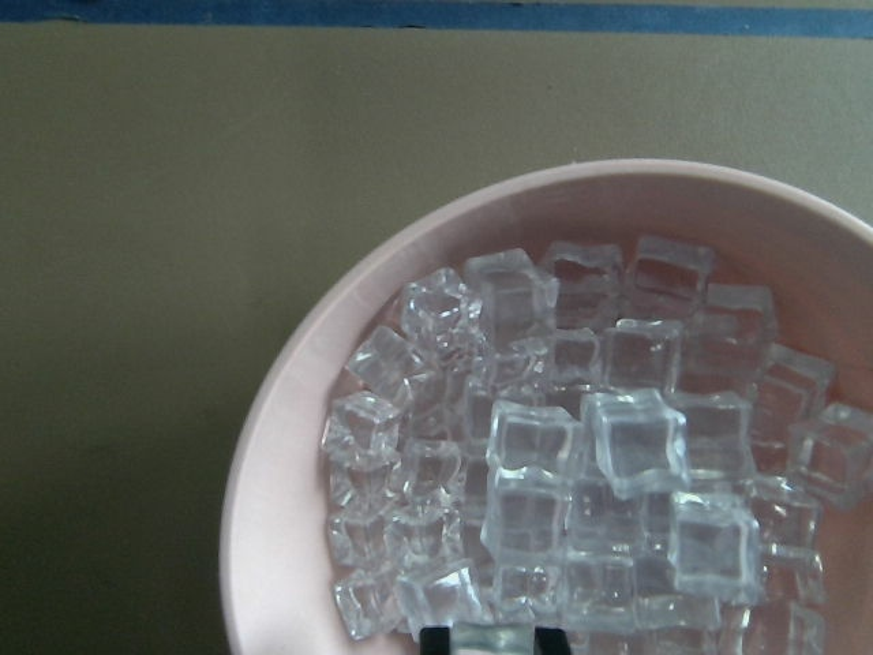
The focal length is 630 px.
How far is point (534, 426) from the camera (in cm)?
19.2
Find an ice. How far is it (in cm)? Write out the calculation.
Position in the image: (832, 444)
Edge pixels: (830, 405), (830, 502)
Size in pixels = 502 - 405 = 97 px
Actual size ~ 2.9 cm
Distance from the camera = focal length * actual size / size in pixels = 630 * 2.9 / 97 = 18.8 cm
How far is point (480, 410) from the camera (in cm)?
19.9
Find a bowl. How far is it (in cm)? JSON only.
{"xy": [780, 238], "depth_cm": 16.4}
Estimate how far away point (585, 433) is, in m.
0.191
